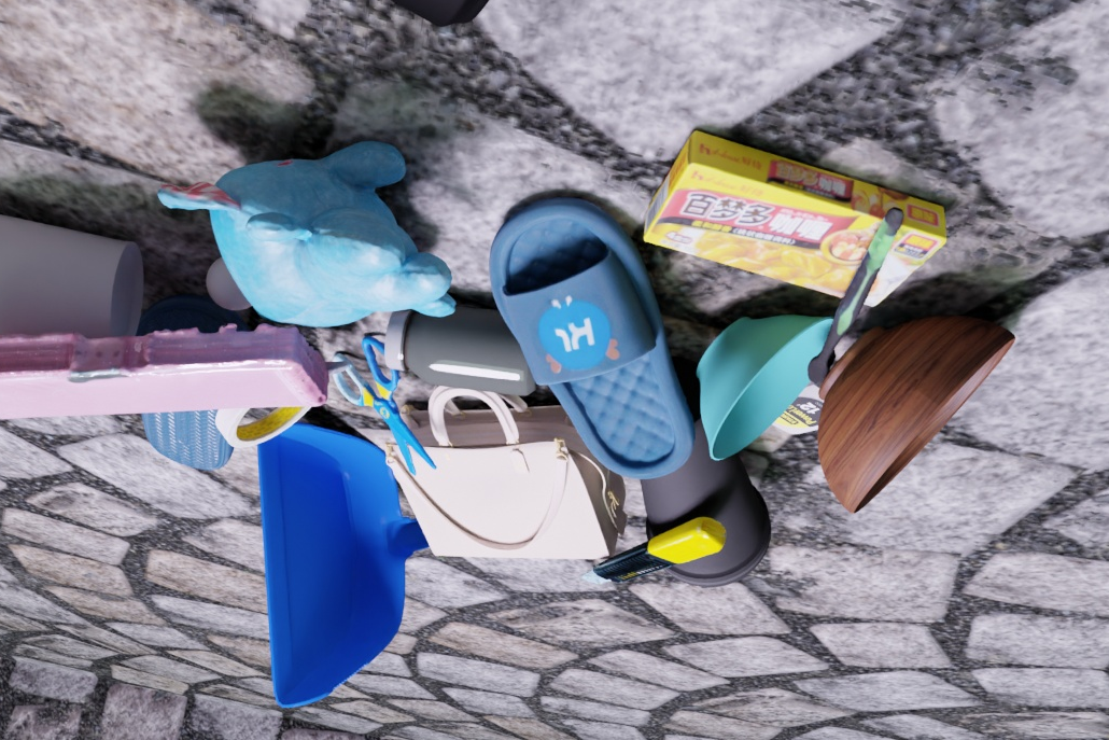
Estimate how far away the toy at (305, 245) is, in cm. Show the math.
Edge pixels: (157, 194), (454, 308)
True size parallel to the image plane ≈ 18.5 cm
Size in pixels = √((454 - 157)² + (308 - 194)²) = 318 px
Focal length ≈ 990 px
Depth = focal length × true size / size in pixels = 990 × 18.5 / 318 = 57.6 cm
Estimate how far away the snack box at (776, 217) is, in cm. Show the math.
Edge pixels: (662, 181), (925, 263)
True size parallel to the image plane ≈ 15.7 cm
Size in pixels = √((925 - 662)² + (263 - 181)²) = 275 px
Depth = focal length × true size / size in pixels = 990 × 15.7 / 275 = 56.5 cm
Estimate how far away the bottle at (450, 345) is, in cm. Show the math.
Edge pixels: (383, 341), (525, 360)
True size parallel to the image plane ≈ 10.3 cm
Size in pixels = √((525 - 383)² + (360 - 341)²) = 143 px
Depth = focal length × true size / size in pixels = 990 × 10.3 / 143 = 71.3 cm
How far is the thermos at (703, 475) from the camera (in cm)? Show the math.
Edge pixels: (673, 358), (769, 545)
True size parallel to the image plane ≈ 16.8 cm
Size in pixels = √((769 - 673)² + (545 - 358)²) = 210 px
Depth = focal length × true size / size in pixels = 990 × 16.8 / 210 = 79.2 cm
